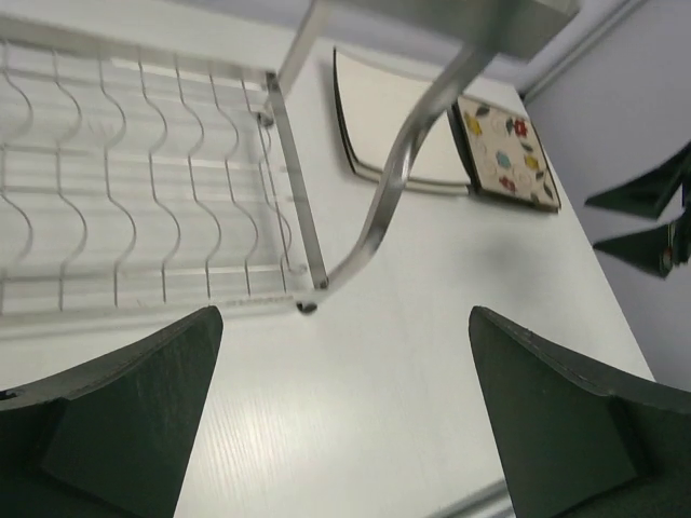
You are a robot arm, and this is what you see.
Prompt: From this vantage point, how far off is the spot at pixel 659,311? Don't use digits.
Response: Seventy-eight centimetres

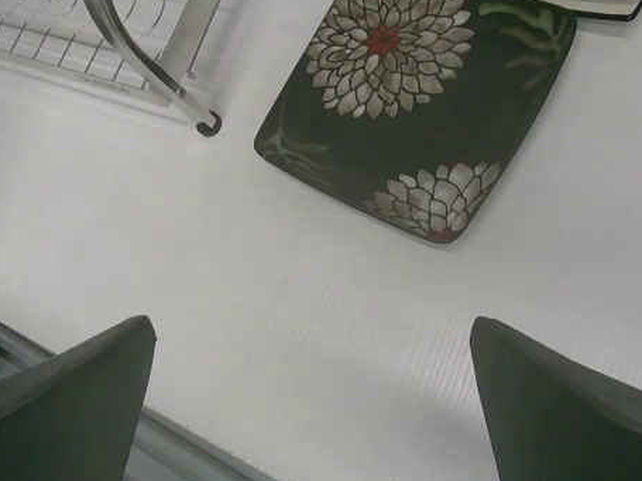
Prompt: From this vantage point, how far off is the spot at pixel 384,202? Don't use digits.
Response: Forty-one centimetres

